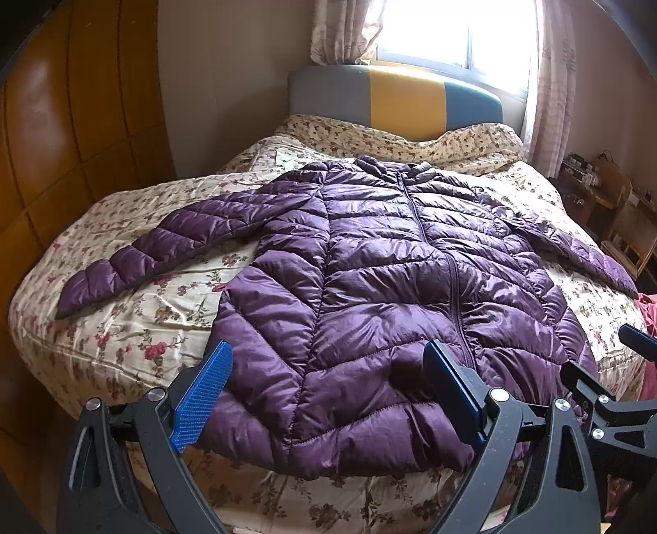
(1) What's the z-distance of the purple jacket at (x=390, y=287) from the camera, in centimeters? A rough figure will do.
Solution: The depth is 23 centimeters.
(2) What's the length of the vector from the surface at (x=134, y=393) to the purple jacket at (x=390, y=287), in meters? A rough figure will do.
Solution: Estimated: 0.28 meters.
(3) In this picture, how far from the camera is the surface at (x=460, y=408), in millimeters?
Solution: Approximately 73 millimeters.
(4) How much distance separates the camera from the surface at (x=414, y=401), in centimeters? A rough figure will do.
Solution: Somewhere near 15 centimeters.
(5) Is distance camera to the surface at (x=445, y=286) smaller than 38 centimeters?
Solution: yes
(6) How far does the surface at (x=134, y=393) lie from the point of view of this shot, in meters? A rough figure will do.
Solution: 0.18 meters.
